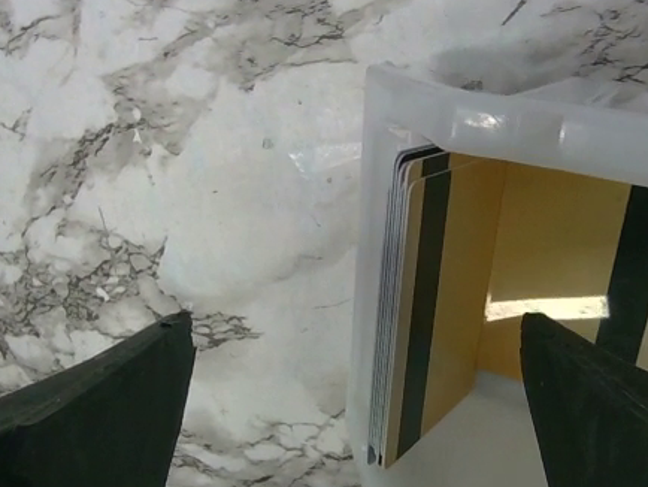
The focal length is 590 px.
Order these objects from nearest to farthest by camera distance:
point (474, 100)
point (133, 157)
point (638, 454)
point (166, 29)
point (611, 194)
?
point (638, 454) < point (474, 100) < point (611, 194) < point (166, 29) < point (133, 157)

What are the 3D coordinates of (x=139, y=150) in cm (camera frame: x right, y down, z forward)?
(-7.7, -3.9, 25.2)

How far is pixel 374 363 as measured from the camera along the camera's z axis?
0.155 metres

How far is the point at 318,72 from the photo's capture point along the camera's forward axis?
0.199 metres

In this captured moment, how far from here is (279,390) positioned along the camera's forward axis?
0.833 feet

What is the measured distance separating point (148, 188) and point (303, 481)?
0.146 meters

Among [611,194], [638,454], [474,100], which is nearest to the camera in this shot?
[638,454]

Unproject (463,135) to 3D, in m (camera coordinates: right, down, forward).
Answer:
(0.024, -0.019, 0.100)

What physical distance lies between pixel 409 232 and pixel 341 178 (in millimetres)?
72

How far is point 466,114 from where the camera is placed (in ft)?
0.324

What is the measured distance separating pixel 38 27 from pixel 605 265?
0.246m

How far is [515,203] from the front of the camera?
17.5 cm

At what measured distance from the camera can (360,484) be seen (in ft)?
0.811

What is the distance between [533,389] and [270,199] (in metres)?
0.126

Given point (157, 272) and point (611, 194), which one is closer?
point (611, 194)

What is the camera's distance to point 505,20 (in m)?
0.164

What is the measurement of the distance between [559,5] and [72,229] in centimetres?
23.6

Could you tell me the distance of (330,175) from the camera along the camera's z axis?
0.209 m

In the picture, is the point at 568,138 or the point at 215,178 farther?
the point at 215,178

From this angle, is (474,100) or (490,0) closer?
(474,100)

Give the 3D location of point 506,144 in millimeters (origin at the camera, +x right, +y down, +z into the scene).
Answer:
(31, -17, 96)

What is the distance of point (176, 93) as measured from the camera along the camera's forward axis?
0.763 feet

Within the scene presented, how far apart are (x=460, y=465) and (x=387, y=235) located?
77 millimetres
